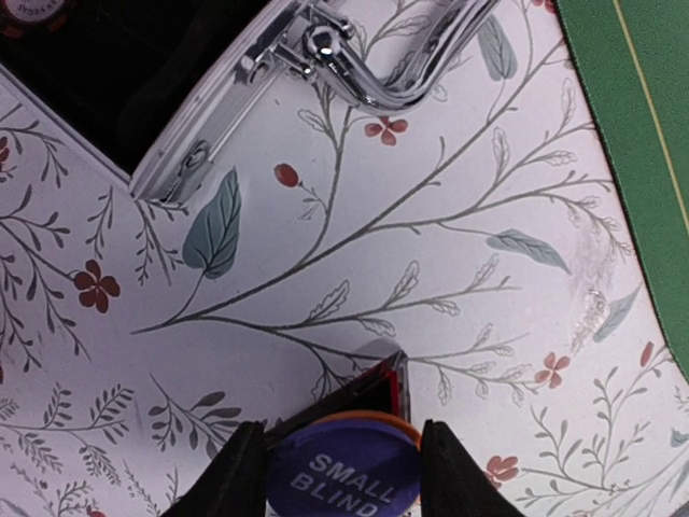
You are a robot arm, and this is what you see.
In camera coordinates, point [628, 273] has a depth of 11 cm.
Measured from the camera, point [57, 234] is 10 cm away.
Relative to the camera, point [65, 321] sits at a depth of 11 cm.
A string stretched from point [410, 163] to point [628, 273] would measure 10 cm.
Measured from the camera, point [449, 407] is 11 cm away.
